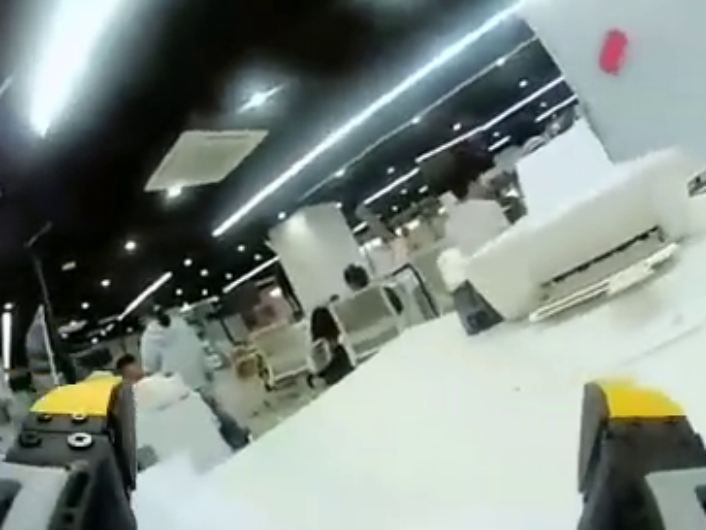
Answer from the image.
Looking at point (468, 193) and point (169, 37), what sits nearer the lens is point (169, 37).
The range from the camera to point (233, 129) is 3.1 metres.
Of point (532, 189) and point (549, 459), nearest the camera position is point (549, 459).
